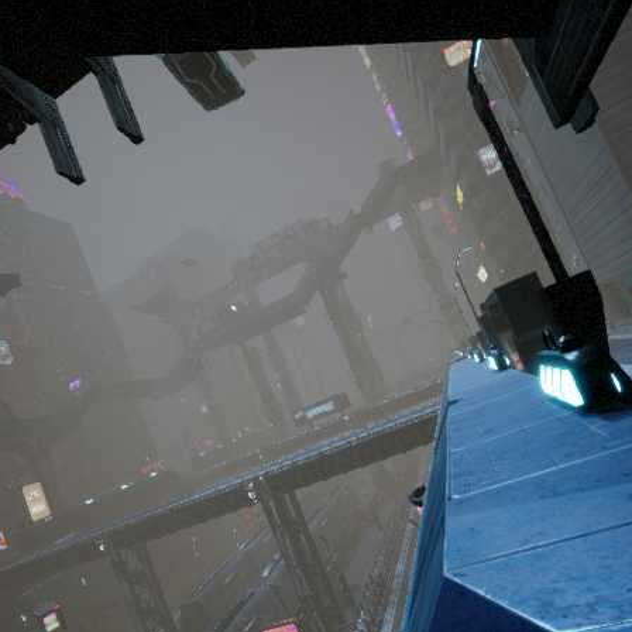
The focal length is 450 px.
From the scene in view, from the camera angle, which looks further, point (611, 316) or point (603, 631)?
point (611, 316)

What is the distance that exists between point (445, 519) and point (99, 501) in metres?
56.6

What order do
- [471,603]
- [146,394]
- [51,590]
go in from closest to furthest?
[471,603] → [51,590] → [146,394]

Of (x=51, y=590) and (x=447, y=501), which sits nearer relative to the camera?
(x=447, y=501)

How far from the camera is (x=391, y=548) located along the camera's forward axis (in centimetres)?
3846

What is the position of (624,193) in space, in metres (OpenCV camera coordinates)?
(14.10, -5.41, 21.93)

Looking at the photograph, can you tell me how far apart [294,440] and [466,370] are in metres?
48.3

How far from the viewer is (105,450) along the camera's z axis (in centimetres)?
6515

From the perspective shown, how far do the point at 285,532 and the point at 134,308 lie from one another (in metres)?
60.0

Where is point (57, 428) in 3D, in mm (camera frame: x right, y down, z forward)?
(-28859, 12634, 48318)

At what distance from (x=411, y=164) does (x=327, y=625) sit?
53191 mm

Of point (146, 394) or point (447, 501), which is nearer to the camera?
point (447, 501)

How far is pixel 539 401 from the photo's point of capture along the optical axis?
13.7 feet

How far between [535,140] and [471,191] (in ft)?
68.3

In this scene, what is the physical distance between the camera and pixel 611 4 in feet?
12.5

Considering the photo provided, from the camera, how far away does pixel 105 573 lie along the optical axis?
44031 millimetres

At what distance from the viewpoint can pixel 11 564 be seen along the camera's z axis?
33086 millimetres

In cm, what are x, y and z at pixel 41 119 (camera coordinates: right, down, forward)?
(-426, -299, 730)

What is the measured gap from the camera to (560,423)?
306 centimetres

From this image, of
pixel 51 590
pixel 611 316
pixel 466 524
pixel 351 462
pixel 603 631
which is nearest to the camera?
pixel 603 631

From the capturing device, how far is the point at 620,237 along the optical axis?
78.7ft

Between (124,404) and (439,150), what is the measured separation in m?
59.6

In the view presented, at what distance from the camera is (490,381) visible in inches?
300
